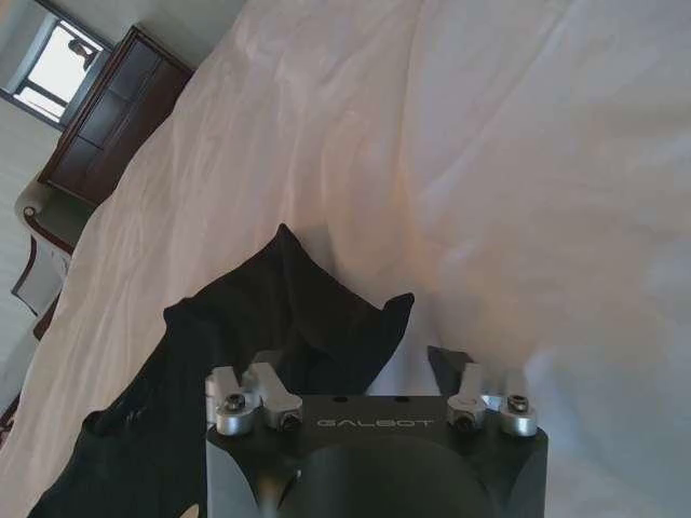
The distance from the camera to the sleeve located at (x=308, y=308) is 0.275 m.
The distance from the camera to point (x=385, y=241) is 0.276 m.
The distance from the camera to point (x=582, y=426) is 0.157 m.
The distance from the camera to point (x=79, y=43) is 2.782 m.
The distance from the camera to point (x=77, y=418) is 0.564 m.
The distance from the camera to point (x=397, y=58) is 0.374 m.
